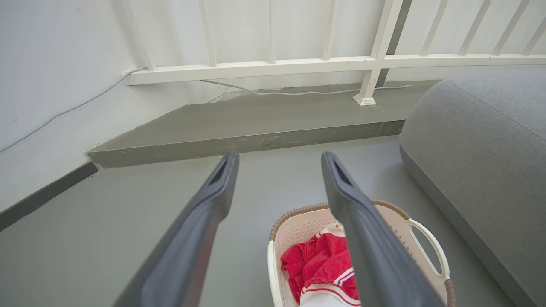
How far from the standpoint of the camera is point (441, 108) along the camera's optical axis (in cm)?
48.1

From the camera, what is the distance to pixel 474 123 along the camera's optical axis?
1.351ft

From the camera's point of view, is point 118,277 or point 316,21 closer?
point 118,277

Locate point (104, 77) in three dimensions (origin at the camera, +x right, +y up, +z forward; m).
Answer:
(-0.484, 0.197, 0.585)

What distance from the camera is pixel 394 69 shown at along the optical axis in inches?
39.70

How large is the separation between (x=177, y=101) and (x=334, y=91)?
0.670 m

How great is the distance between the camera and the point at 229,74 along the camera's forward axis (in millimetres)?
689

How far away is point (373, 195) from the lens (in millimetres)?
612

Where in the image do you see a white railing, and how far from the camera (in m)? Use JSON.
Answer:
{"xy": [256, 67], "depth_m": 0.687}

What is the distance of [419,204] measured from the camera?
1.915 feet

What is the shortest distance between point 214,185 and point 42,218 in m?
0.791

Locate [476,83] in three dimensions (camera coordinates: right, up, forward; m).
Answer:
(0.453, 0.139, 0.446)

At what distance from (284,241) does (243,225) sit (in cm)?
14.1

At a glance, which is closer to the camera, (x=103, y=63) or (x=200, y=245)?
(x=200, y=245)

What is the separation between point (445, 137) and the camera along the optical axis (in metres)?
0.468

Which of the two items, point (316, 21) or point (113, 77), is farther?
point (316, 21)

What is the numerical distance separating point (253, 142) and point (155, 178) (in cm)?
33.3

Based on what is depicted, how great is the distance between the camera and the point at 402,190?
62.4 centimetres
